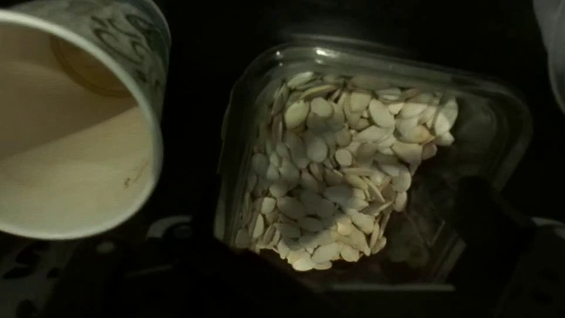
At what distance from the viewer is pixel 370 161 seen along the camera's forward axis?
0.840ft

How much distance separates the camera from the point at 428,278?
26.4 cm

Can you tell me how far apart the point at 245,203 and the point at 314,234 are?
0.055m

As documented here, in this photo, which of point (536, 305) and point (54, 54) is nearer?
point (536, 305)

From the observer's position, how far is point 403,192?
270 millimetres

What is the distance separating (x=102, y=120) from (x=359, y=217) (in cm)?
16.7

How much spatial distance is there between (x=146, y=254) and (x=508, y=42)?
0.235 metres

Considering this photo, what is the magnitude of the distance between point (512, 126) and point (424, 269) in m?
0.103

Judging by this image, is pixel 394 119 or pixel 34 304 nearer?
pixel 34 304

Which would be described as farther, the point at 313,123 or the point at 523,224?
the point at 313,123

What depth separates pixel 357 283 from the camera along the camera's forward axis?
0.989 feet

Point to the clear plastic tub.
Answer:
(491, 128)

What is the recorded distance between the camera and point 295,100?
224mm

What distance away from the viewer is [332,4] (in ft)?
0.764

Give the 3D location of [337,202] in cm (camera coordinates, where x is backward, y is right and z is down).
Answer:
(-27.1, 3.4, 2.7)

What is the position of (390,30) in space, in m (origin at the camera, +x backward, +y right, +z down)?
(-0.243, 0.060, -0.072)

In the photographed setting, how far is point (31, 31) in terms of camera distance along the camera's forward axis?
202 millimetres

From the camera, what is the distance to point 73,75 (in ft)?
0.754
